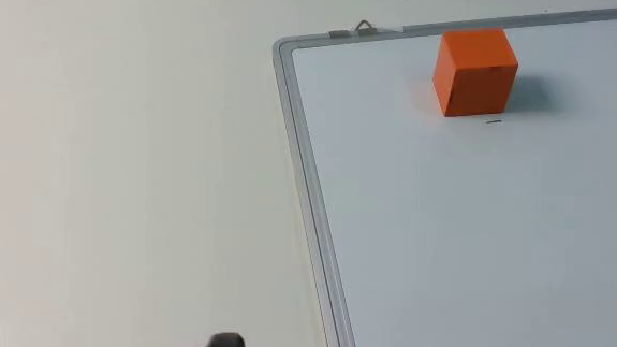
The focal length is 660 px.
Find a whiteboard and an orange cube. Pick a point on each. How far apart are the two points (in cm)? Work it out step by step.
Whiteboard: pixel (472, 226), depth ≈ 47.3 cm
Orange cube: pixel (478, 64), depth ≈ 50.8 cm
Difference across the image ≈ 12.3 cm
Depth difference = 50.8 - 47.3 = 3.5 cm
Total distance = sqrt(difference across the image^2 + depth difference^2) = sqrt(12.3^2 + 3.5^2) = 12.8 cm
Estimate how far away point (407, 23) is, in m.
0.652
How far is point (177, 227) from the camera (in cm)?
48.2
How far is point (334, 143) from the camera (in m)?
0.534
